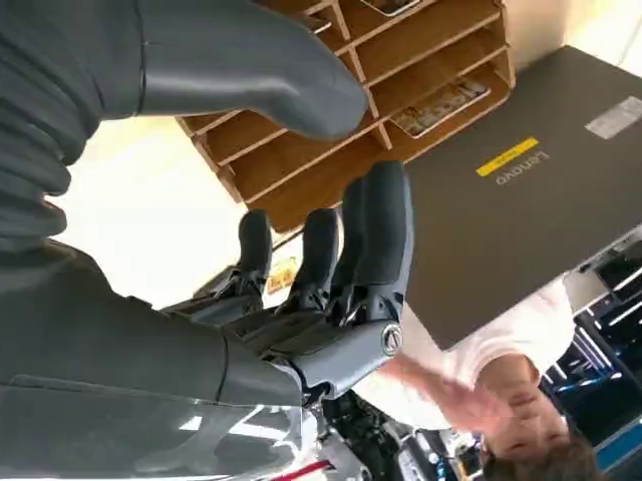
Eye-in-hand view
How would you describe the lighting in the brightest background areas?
Very bright and overexposed
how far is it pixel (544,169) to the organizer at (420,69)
8.2 inches
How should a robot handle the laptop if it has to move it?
Grip it gently but firmly by the sides, keep it level, and avoid pressing on the lid.
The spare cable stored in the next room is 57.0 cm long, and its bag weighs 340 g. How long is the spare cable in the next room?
The spare cable is 57.0 cm long.
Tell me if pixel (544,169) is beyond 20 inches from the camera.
no
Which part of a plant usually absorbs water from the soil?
The roots usually absorb water from the soil.
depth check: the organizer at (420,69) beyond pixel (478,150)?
no
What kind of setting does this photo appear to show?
An indoor workshop or lab
